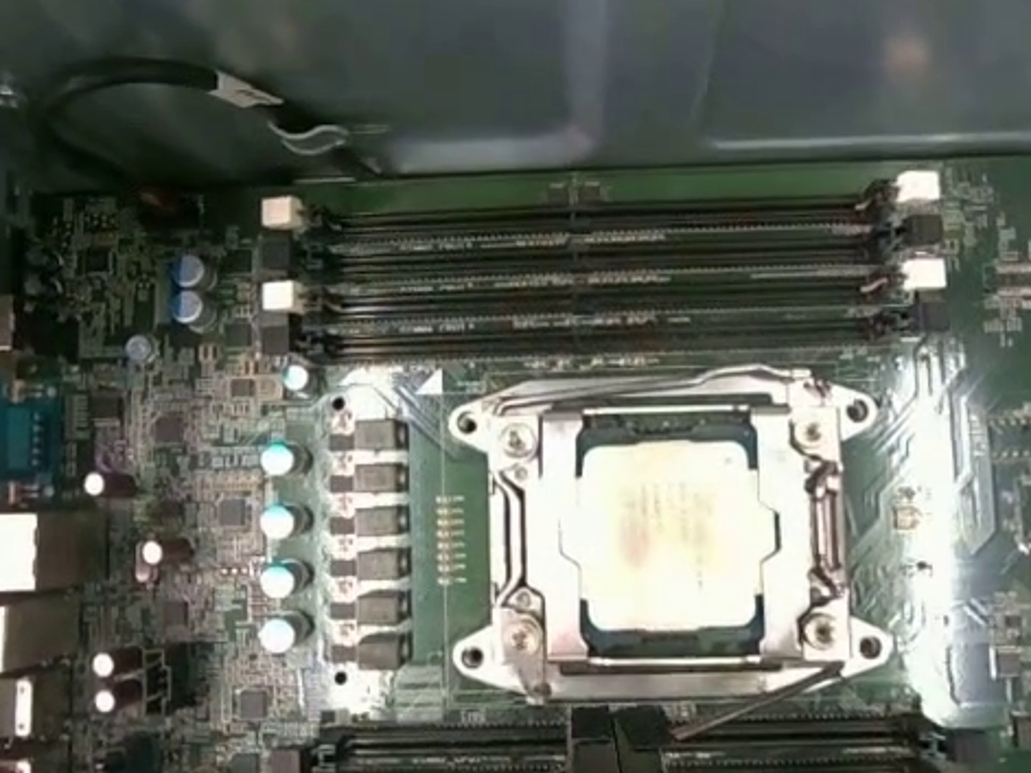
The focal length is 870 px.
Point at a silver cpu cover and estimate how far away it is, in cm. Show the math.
Location: (668, 537)
Endpoints: (493, 548), (842, 525)
Span in pixels = sqrt((842 - 493)^2 + (548 - 525)^2) = 350 px
Real span ≈ 8.2 cm
Distance = focal length * real span / span in pixels = 870 * 8.2 / 350 = 20.4 cm
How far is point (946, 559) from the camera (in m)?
0.21
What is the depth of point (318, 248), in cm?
20.5
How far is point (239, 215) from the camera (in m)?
0.22
